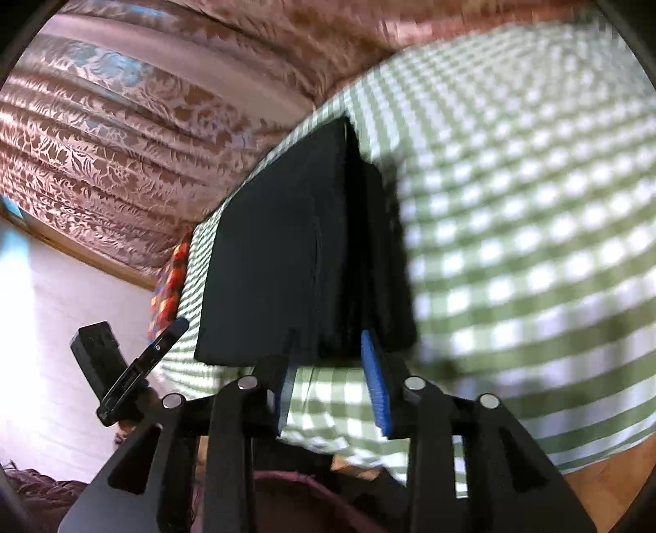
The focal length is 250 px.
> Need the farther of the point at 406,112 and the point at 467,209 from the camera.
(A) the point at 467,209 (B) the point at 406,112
B
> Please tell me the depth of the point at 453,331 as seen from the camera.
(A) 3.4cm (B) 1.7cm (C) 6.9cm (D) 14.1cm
D
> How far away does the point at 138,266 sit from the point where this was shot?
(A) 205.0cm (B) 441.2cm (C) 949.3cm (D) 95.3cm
D
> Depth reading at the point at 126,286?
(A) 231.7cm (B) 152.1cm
B
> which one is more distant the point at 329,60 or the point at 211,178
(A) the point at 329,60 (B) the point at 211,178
B
